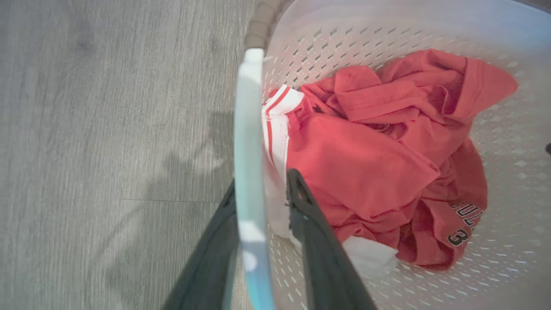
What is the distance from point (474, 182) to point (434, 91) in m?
0.123

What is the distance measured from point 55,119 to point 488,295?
0.421 m

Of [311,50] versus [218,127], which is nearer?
[311,50]

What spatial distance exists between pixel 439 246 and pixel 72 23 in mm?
446

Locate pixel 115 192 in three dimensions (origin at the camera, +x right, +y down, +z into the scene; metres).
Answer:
(-0.167, 0.047, 0.217)

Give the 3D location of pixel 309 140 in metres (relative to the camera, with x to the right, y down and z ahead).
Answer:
(0.031, -0.007, 0.191)

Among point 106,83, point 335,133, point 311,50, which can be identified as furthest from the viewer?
point 106,83

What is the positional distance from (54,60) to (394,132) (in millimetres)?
360

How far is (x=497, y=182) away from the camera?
215mm

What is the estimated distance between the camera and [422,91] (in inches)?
7.64

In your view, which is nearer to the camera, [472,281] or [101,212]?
[472,281]

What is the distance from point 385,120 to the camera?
19.6 centimetres

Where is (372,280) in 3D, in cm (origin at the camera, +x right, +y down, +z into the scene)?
(8.5, 11.6, 18.0)

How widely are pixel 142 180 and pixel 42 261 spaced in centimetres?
13.0

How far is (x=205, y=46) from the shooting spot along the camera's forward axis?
0.801 feet

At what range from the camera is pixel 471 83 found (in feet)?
0.602

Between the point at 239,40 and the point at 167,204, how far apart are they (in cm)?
20.5

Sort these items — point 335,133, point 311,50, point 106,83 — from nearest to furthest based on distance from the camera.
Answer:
point 311,50 < point 335,133 < point 106,83

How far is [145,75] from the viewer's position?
0.230 meters

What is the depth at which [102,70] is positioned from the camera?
0.731ft

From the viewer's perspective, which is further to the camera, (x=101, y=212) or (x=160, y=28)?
(x=160, y=28)

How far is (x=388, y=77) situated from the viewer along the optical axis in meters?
0.199

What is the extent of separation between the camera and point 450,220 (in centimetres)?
20.7
